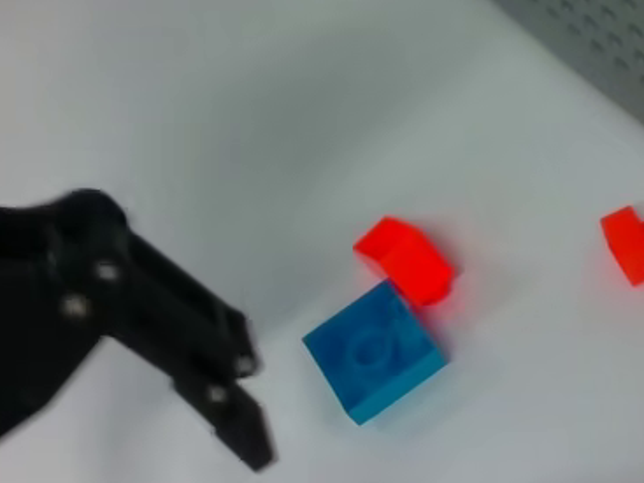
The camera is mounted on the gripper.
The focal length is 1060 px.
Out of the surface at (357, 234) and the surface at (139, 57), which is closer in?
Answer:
Going with the surface at (357, 234).
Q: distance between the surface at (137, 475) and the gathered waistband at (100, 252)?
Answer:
I don't see any gathered waistband in this image.
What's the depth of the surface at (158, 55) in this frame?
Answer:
43.8 cm, roughly.
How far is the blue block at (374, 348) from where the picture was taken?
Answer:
The camera is 31.3 cm from the blue block at (374, 348).
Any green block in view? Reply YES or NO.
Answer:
NO
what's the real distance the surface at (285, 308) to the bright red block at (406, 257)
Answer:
Straight line: 4.9 cm.
